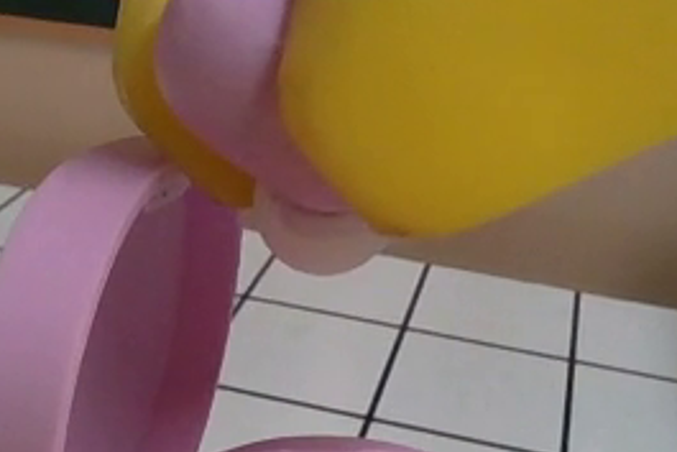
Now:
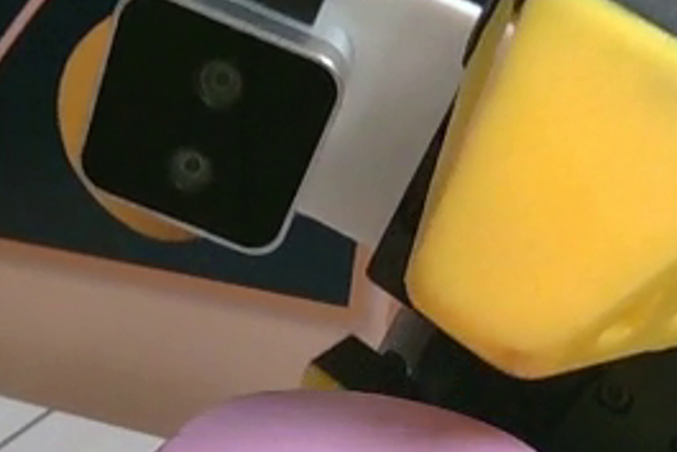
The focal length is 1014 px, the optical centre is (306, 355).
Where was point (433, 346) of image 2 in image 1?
moved
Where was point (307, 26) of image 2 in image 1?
out of view
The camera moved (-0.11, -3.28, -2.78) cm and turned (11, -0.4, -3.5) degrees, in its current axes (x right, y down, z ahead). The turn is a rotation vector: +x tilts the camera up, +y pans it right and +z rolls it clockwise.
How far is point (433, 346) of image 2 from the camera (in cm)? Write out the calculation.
Match in image 1: it moved, so can't triangulate
Depth by eye ~ 18.9 cm
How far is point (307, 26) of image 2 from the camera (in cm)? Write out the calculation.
Match in image 1: out of view, so can't triangulate
Depth by eye ~ 18.0 cm
